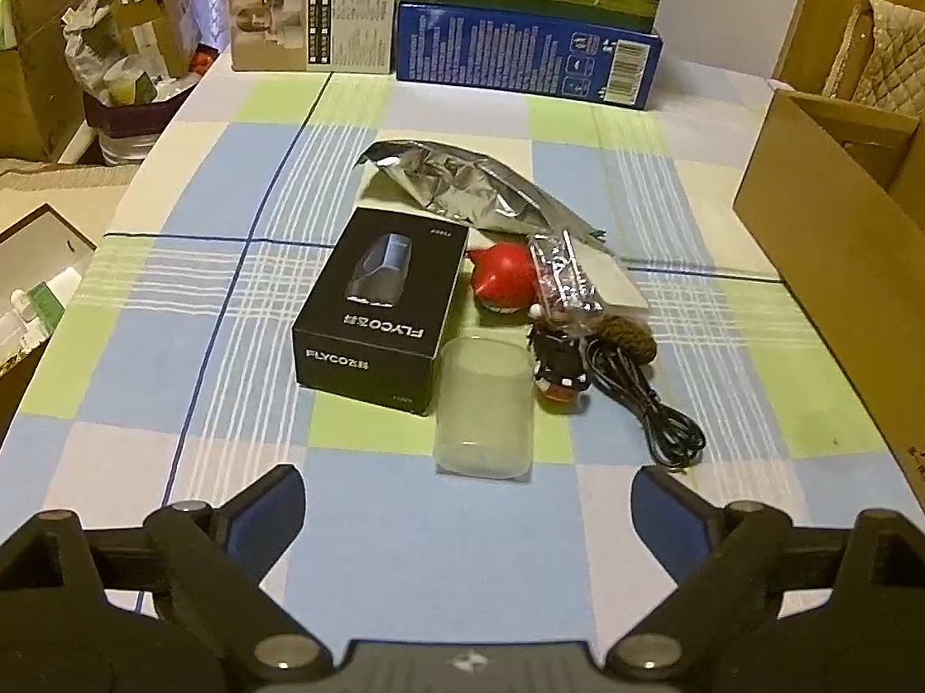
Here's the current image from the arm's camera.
In physical terms, which is narrower: the translucent plastic cup or the red toy?
The red toy.
To drag the red toy across to the translucent plastic cup, does it go up or down in the image?
Down.
Given a maximum jaw aperture of 50 millimeters, is the black product box at (369,325) too wide to be grasped between the jaws?
Yes.
what's the camera-frame offset from the black product box at (369,325) to the red toy at (502,269) (left/right, up/down, forward/back)?
Right by 74 millimeters; up by 35 millimeters; forward by 54 millimeters.
